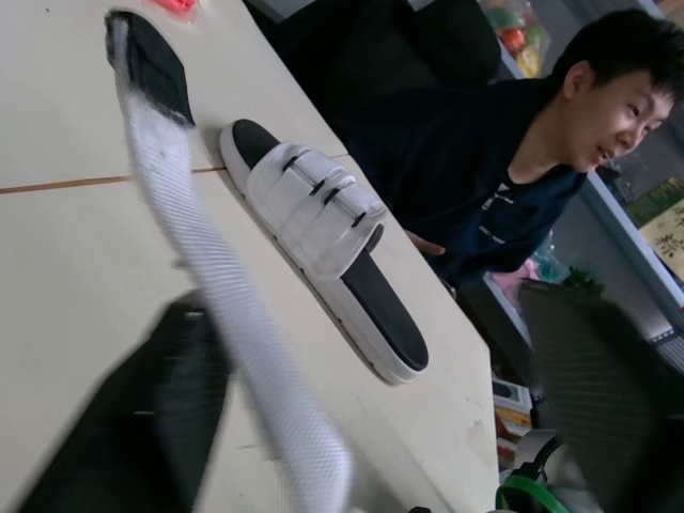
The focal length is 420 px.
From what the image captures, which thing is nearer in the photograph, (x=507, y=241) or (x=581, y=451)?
(x=581, y=451)

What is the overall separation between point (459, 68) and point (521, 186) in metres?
0.280

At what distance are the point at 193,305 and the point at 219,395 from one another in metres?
0.017

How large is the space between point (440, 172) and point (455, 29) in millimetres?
289

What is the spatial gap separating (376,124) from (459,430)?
62.4 cm

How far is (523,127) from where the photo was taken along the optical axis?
865 millimetres

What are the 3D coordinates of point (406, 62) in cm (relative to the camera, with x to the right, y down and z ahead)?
(13.0, -39.6, 85.3)

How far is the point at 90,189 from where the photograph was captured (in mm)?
209

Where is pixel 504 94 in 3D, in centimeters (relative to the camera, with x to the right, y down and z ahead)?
(33.6, -33.5, 86.4)

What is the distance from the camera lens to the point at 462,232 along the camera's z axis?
919 millimetres

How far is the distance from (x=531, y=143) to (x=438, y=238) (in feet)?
0.901

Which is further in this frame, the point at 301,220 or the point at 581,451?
the point at 301,220

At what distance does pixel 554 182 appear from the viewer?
0.900 metres

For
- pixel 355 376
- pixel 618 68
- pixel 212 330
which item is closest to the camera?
pixel 212 330

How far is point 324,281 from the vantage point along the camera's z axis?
332mm

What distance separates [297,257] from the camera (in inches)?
12.95

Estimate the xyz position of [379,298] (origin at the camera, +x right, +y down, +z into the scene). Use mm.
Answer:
(32, 37, 361)

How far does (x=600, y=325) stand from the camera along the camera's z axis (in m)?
0.073

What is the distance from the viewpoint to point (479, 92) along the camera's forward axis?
2.822ft

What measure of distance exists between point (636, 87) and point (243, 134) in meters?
0.830

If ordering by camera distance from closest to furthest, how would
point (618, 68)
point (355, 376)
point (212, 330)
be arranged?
point (212, 330), point (355, 376), point (618, 68)

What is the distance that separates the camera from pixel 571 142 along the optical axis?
86.0cm

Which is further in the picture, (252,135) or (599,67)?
(599,67)
